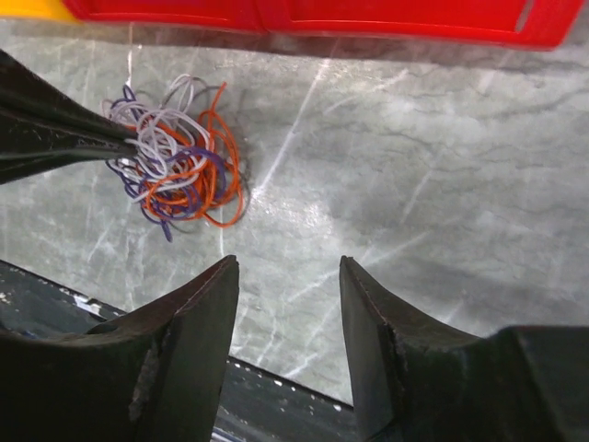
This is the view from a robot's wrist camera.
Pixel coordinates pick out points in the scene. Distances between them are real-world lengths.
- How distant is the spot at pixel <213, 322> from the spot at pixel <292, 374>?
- ~5.8 inches
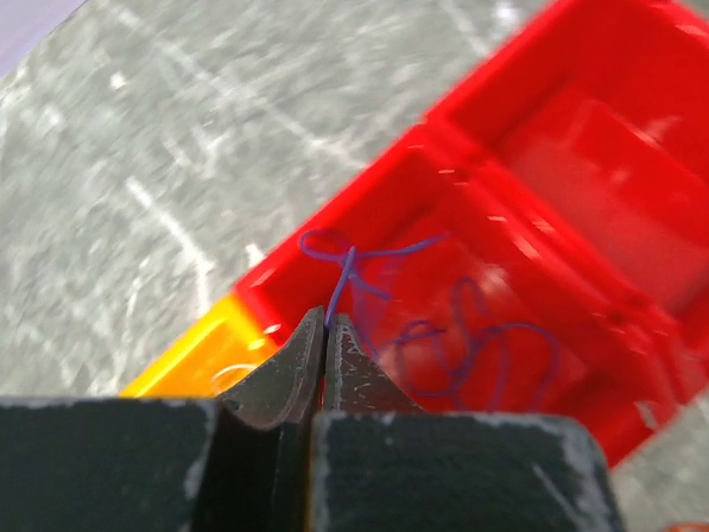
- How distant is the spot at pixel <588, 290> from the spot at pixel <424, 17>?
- ~9.0 inches
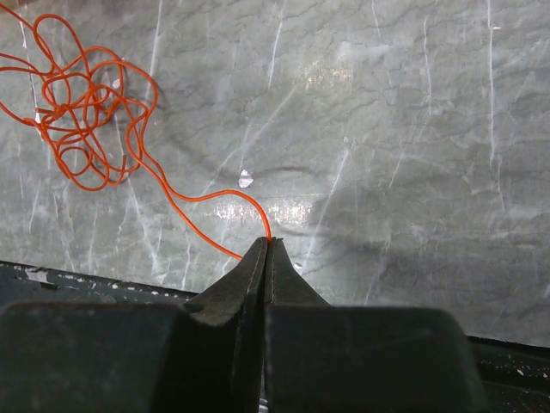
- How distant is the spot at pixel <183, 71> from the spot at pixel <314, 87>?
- ~3.1 inches
